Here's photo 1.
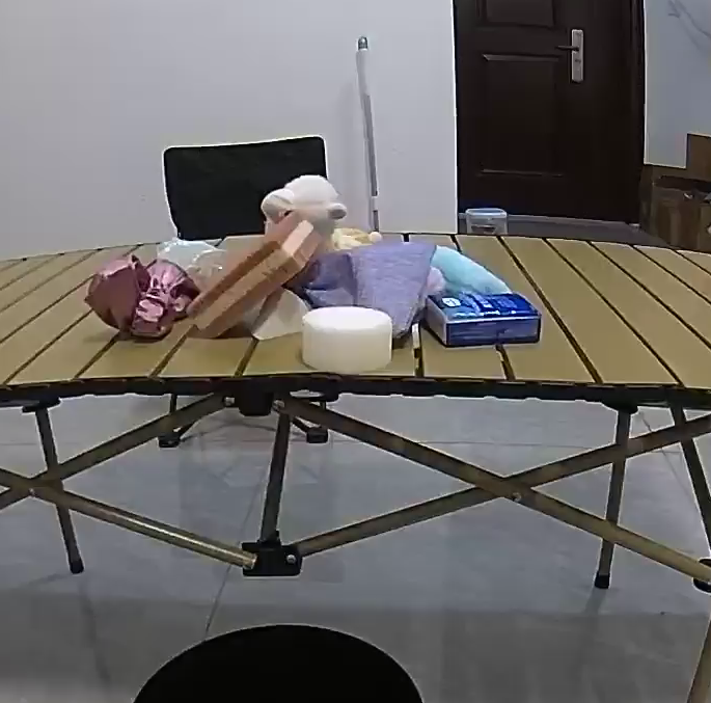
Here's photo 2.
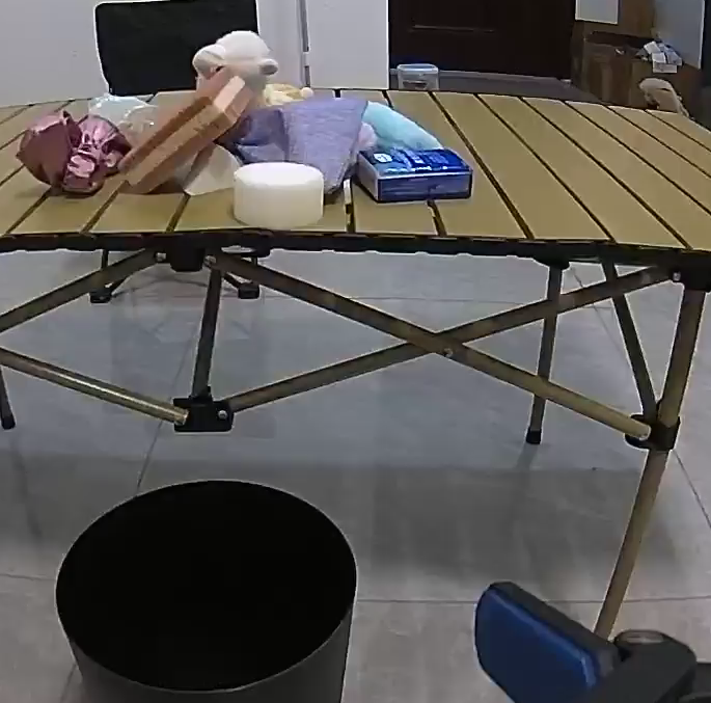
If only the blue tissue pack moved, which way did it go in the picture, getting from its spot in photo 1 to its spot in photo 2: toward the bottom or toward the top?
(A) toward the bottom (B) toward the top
B

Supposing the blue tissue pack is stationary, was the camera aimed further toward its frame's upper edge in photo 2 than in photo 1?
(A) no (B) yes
A

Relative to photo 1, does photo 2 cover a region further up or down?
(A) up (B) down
B

